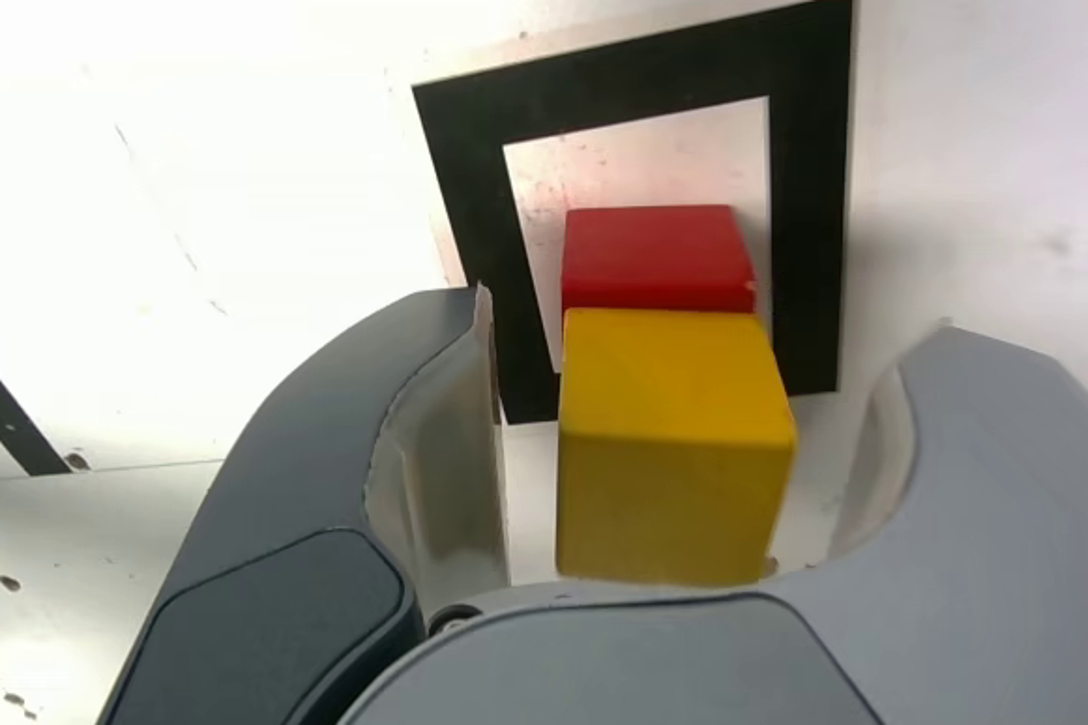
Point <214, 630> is 14 centimeters above the table.
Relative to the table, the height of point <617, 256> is 3 centimeters.
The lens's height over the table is 17 centimeters.
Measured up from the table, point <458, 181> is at 0 centimeters.
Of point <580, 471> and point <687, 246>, point <687, 246> is lower.
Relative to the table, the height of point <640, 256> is 3 centimeters.
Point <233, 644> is 14 centimeters above the table.
